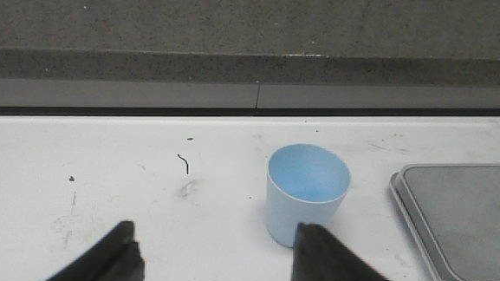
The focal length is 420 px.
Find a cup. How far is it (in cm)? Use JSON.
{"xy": [308, 178], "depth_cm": 42.9}
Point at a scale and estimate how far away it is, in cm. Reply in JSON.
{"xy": [449, 203], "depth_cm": 42.4}
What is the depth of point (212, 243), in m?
0.420
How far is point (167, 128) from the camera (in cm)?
54.4
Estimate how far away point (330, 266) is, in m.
0.095
